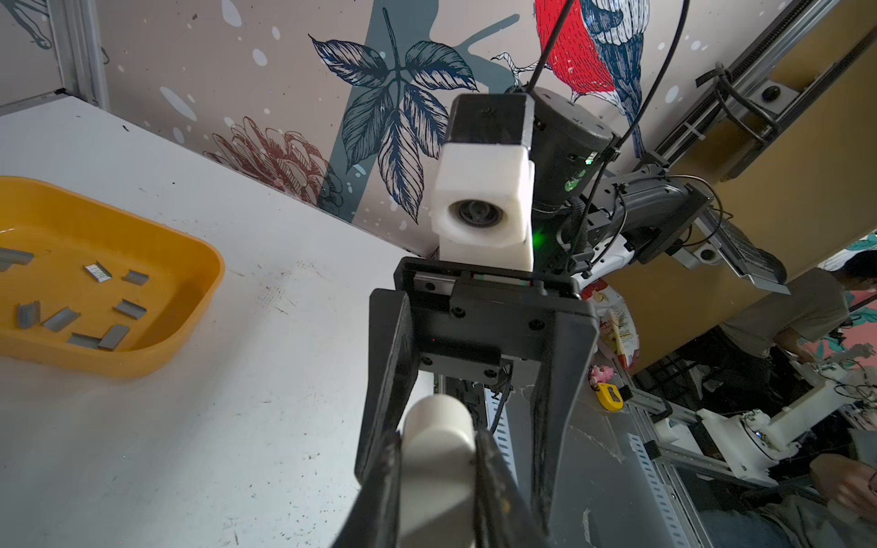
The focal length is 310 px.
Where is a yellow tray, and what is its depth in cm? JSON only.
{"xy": [190, 265], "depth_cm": 40.4}
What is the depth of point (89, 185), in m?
0.43
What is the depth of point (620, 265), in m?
0.44
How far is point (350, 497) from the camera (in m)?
0.35
